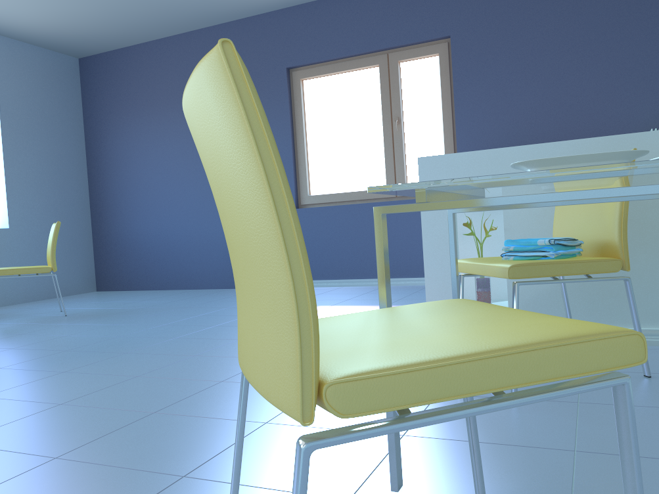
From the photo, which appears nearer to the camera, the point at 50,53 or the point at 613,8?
the point at 613,8

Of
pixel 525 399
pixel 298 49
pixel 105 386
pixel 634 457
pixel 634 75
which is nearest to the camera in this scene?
pixel 525 399

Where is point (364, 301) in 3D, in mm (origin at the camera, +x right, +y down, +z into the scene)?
(245, 374, 4026)

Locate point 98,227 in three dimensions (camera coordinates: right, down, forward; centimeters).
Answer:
(-247, -21, 623)

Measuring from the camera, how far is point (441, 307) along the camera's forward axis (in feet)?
3.02

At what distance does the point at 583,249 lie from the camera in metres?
1.95

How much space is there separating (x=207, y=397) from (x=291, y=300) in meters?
1.43

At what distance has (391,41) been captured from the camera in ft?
15.7

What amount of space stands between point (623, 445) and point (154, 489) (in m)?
0.92

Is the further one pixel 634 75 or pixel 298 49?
pixel 298 49

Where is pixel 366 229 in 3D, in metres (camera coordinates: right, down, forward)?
(0.32, -0.15, 4.98)

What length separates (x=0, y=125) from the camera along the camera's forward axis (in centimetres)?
535

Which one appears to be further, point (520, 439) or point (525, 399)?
point (520, 439)

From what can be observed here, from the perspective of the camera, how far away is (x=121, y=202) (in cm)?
608

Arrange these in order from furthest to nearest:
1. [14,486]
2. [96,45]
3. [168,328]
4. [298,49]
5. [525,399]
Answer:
[96,45], [298,49], [168,328], [14,486], [525,399]

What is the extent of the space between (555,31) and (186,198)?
357cm

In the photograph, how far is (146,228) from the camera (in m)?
5.96

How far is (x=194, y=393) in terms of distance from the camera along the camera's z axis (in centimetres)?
193

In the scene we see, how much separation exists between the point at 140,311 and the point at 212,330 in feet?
4.18

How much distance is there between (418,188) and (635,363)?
0.49 m

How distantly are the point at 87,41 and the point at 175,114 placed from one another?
1.11 meters

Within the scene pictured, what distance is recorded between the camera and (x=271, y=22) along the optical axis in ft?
17.2

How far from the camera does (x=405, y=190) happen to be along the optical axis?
1.08m
